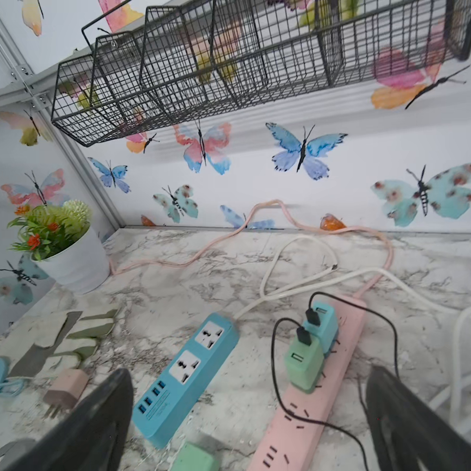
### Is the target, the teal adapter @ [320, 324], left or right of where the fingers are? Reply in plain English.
Measured against the claw, the teal adapter @ [320, 324] lies right.

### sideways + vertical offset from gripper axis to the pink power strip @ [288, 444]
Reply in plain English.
The lateral and vertical move bringing the gripper in line with the pink power strip @ [288, 444] is 4.4 cm right and 19.5 cm down.

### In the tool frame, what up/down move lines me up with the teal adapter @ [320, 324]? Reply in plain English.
The TCP, moving up or down in the tool frame to center on the teal adapter @ [320, 324], needs to go 12.2 cm down.

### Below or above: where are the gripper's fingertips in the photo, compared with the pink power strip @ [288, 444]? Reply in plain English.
In the photo, the gripper's fingertips are above the pink power strip @ [288, 444].

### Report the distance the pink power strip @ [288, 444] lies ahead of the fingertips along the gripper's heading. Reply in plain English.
The forward distance from the fingertips along the approach axis to the pink power strip @ [288, 444] is 8.1 cm.

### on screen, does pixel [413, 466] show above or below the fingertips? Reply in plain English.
Pixel [413, 466] appears below the fingertips in the photo.

